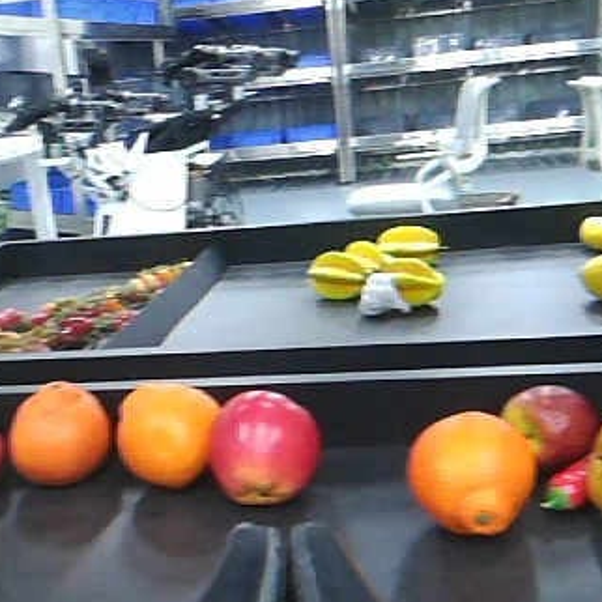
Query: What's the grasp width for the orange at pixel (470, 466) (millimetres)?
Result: Close to 94 millimetres.
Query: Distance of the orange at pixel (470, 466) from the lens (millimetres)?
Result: Close to 675 millimetres.
